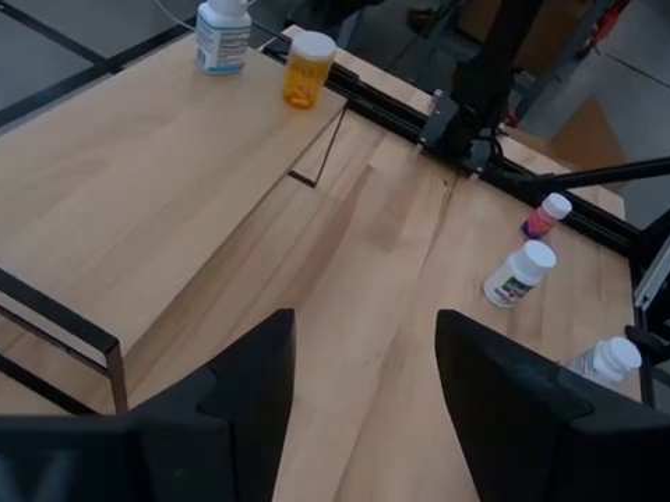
Operator: To center the gripper on the orange pill bottle, go left or right?
Robot: left
Operator: The orange pill bottle: how far in front of the fingers, along the direction the hand points (m)?
Robot: 0.393 metres
